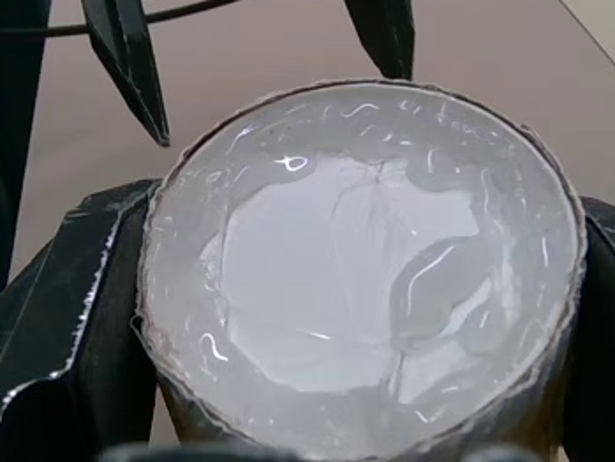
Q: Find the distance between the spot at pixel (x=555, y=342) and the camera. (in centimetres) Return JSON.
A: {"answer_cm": 6.9}
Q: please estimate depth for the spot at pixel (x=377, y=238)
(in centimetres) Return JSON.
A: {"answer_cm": 8.0}
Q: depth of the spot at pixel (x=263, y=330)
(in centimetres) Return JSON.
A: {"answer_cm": 7.4}
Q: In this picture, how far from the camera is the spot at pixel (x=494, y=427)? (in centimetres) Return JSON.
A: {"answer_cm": 6.8}
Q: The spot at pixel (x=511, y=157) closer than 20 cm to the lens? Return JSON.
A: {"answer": true}
